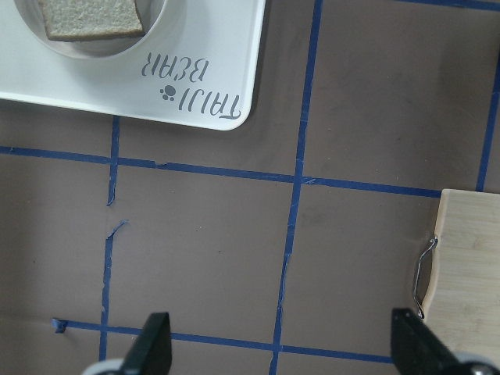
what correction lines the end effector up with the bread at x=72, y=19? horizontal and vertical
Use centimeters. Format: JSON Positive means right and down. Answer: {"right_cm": -22.4, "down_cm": -22.4}
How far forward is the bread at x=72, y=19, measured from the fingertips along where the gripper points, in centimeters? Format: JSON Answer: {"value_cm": 29.2}
